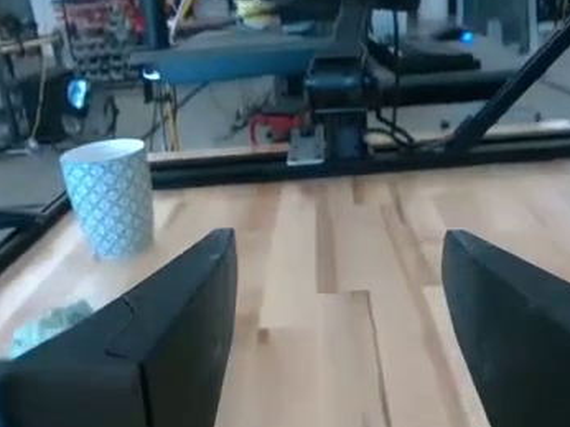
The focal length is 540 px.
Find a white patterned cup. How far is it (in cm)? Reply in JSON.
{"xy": [102, 165], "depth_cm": 50.1}
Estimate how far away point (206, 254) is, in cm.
9.1
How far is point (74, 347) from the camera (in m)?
0.06
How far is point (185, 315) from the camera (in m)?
0.07
